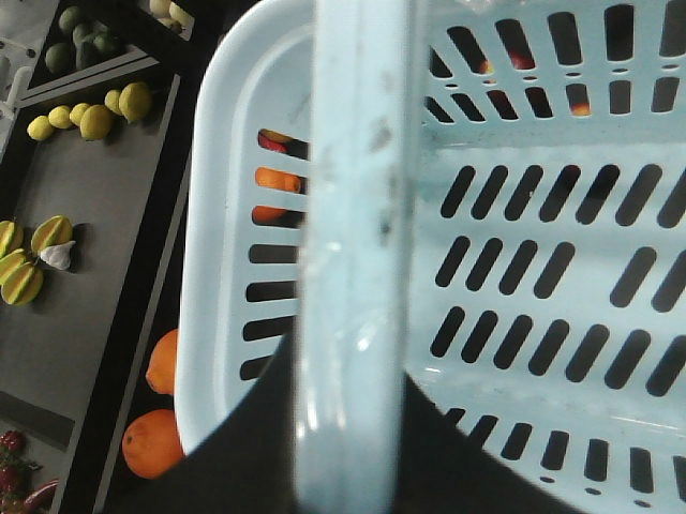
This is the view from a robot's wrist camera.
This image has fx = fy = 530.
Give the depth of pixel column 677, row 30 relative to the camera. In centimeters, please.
That's 18.3 centimeters.
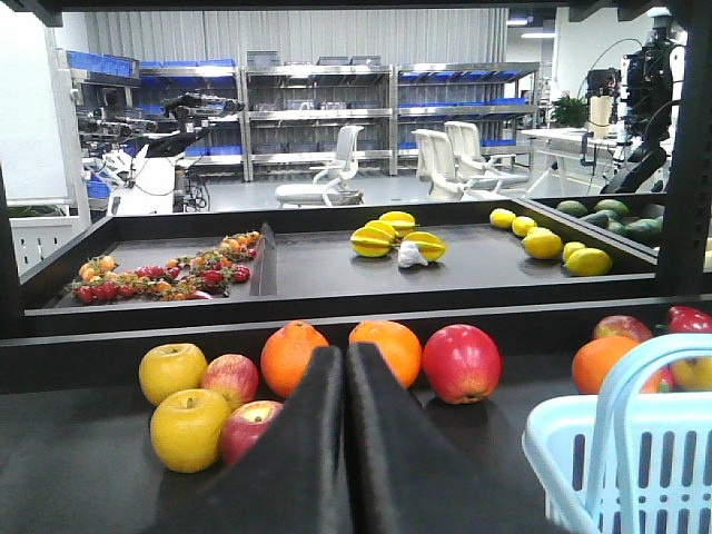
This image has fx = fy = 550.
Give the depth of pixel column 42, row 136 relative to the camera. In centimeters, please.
That's 134.9 centimeters.
